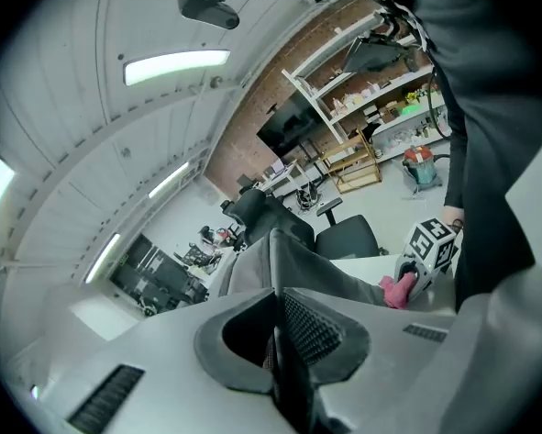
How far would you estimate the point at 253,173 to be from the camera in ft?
13.321

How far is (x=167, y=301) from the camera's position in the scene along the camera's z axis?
3.564 m

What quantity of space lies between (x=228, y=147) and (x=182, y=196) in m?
2.503

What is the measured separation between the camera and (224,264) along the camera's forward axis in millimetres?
1663

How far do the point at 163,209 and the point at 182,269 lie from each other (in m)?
2.122

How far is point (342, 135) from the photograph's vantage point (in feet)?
7.115

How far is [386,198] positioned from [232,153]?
12.826ft

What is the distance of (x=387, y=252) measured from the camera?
3.339 ft

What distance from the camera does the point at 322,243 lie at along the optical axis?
112.2cm

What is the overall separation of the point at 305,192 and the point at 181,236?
414.8 cm

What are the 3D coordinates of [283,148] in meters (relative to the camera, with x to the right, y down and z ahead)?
(0.252, -1.407, 2.669)

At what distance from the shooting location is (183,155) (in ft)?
10.686

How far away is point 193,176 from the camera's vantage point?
182.42 inches

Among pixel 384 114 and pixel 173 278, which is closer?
pixel 384 114

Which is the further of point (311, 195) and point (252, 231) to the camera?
point (311, 195)

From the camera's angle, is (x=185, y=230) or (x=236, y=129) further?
(x=185, y=230)

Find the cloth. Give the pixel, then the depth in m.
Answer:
[397, 290], 0.227 m

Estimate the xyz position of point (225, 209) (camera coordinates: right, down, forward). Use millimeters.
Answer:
(-1306, -212, 3872)
